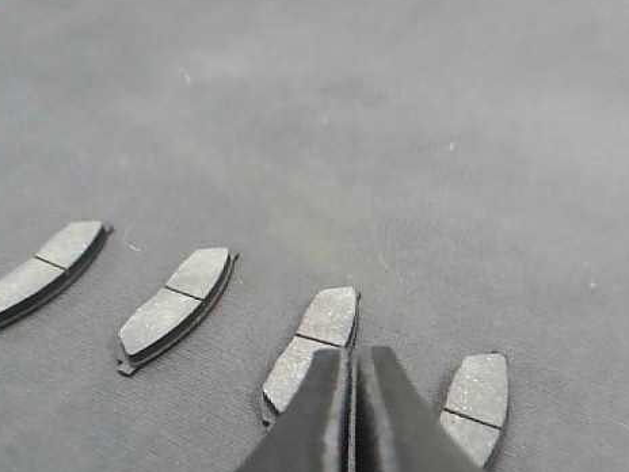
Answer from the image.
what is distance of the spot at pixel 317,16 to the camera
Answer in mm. about 771 mm
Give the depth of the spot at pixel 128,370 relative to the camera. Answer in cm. about 41.7 cm
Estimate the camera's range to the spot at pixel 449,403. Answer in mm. about 373 mm
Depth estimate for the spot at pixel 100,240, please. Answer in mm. about 501 mm
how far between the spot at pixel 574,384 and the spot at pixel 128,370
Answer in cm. about 26.7 cm
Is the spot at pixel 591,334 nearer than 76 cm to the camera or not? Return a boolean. true
